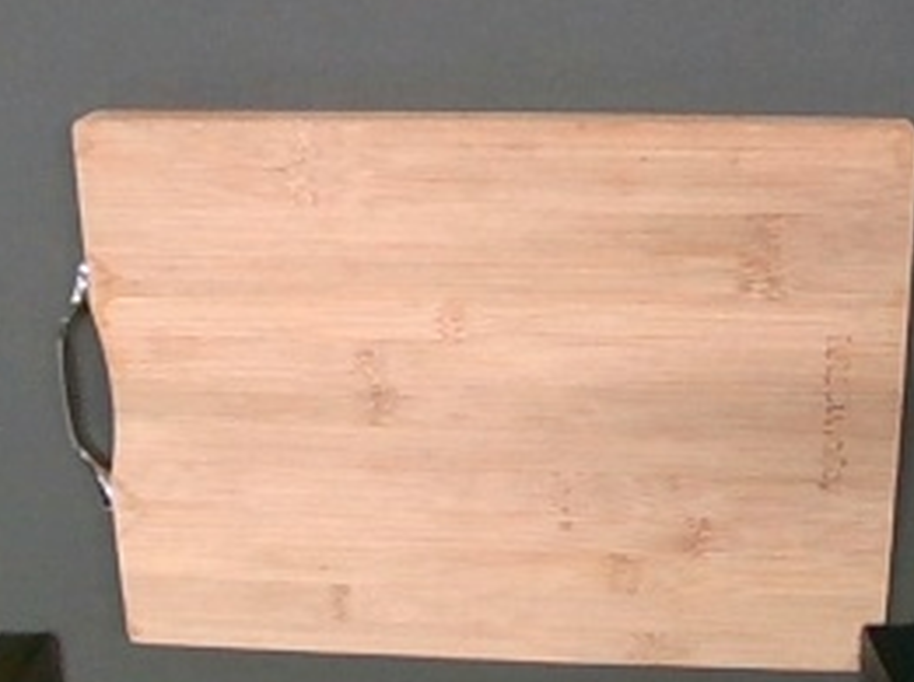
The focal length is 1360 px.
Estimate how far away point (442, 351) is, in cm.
55.0
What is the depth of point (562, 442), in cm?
55.7
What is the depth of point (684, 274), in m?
0.53
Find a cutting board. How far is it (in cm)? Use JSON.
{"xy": [478, 382], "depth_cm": 55.3}
